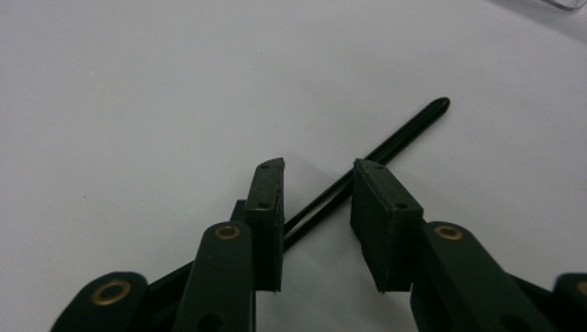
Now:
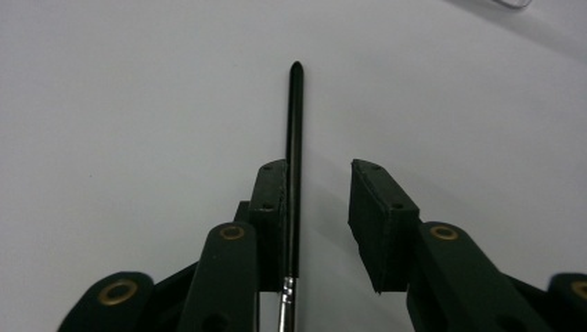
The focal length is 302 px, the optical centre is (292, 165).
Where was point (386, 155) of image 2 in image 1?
[432, 173]
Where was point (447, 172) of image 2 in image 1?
[504, 193]
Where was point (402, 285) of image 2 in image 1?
on the gripper
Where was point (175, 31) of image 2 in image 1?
[183, 26]
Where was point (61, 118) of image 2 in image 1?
[49, 123]
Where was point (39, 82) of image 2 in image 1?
[24, 80]
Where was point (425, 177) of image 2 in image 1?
[479, 199]
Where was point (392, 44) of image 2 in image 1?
[430, 46]
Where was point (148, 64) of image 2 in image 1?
[153, 62]
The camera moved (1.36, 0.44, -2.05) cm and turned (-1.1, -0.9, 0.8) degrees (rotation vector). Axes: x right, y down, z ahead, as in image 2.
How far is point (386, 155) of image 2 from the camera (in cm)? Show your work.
Same point in image 1: (432, 173)
Lens distortion: small
With the camera's turn undone = (432, 173) rotated by (1.1, 0.9, -0.8) degrees = (438, 165)
Parallax in x = 438 - 386 = 52 px
Pixels from centre = 438 - 292 = 146 px
Depth = (focal length × move right - pixels from centre × move ahead) / parallax = (302 × 1.36 - 146 × (-2.05)) / 52 = (410.72 - (-299.3)) / 52 = 710.02 / 52 = 13.7 cm
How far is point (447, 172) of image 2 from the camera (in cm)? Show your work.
Same point in image 1: (504, 193)
Lens distortion: small
With the camera's turn undone = (504, 193) rotated by (1.1, 0.9, -0.8) degrees = (511, 184)
Parallax in x = 511 - 447 = 64 px
Pixels from centre = 511 - 292 = 219 px
Depth = (focal length × move right - pixels from centre × move ahead) / parallax = (302 × 1.36 - 219 × (-2.05)) / 64 = (410.72 - (-448.95)) / 64 = 859.67 / 64 = 13.4 cm
